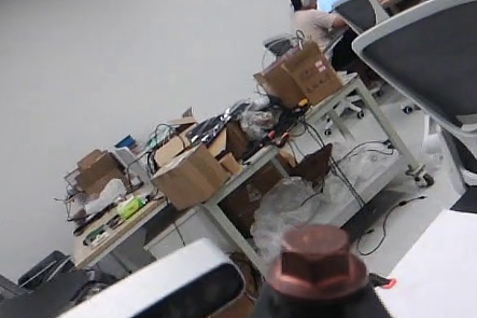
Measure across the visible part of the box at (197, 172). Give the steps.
Actual size: about 26.0 cm
Opposite edges: (168, 198), (214, 157)
Size in the image = sqrt((214 - 168)^2 + (198 - 157)^2) = 62 px
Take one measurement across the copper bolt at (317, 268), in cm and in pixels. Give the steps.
Actual size: about 1.4 cm
Opposite edges: (317, 225), (317, 299)
Size in the image = 299 - 225 = 74 px
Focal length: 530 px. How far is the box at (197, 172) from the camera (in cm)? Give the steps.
Depth = focal length * actual size / size in the image = 530 * 26.0 / 62 = 222.3 cm
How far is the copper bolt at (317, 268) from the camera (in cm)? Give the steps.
Depth = focal length * actual size / size in the image = 530 * 1.4 / 74 = 10.0 cm
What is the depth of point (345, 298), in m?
0.10
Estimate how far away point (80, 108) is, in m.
3.22
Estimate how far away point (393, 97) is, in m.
3.60
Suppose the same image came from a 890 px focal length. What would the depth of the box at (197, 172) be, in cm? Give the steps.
Depth = focal length * actual size / size in the image = 890 * 26.0 / 62 = 373.2 cm
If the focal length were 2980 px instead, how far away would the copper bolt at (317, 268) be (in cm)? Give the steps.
Depth = focal length * actual size / size in the image = 2980 * 1.4 / 74 = 56.4 cm
